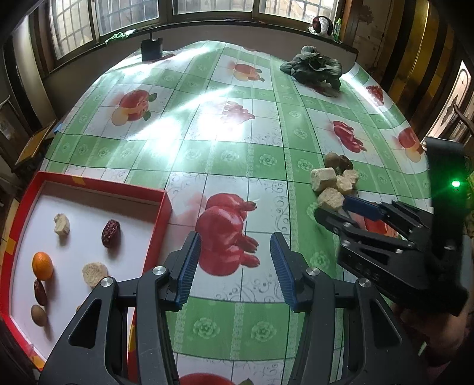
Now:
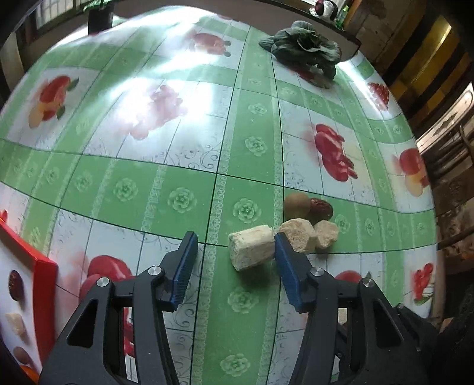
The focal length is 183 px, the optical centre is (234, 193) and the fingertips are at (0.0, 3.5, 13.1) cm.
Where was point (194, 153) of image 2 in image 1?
[267, 137]
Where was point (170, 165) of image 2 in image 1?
[255, 143]
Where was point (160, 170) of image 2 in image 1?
[249, 145]
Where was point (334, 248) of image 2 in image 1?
[360, 187]
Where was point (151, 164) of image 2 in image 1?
[243, 143]
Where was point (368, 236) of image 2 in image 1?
[382, 184]
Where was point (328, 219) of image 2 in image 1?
[350, 169]
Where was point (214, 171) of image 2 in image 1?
[281, 146]
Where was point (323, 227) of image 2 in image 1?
[348, 173]
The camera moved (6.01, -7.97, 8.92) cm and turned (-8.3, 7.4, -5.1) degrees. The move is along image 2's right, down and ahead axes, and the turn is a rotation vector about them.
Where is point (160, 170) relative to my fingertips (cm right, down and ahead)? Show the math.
Match in image 1: (249, 145)
Lens distortion: too large to triangulate
Depth by eye ~ 14.6 cm
Right of the camera ~ -6.3 cm
Down from the camera ~ -2.0 cm
From the fingertips = (right, down, depth) - fingertips = (-6.3, -2.0, 14.6) - (0.0, 3.5, 13.1) = (-6.3, -5.5, 1.5) cm
Would closing now pinch that exact spot? no
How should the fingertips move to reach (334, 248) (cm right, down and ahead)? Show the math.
Match in image 1: (360, 187)
Lens distortion: too large to triangulate
Depth by eye ~ 15.1 cm
Right of the camera ~ 9.5 cm
Down from the camera ~ 5.2 cm
From the fingertips = (right, down, depth) - fingertips = (9.5, 5.2, 15.1) - (0.0, 3.5, 13.1) = (9.5, 1.7, 2.0) cm
Would closing now pinch that exact spot? no
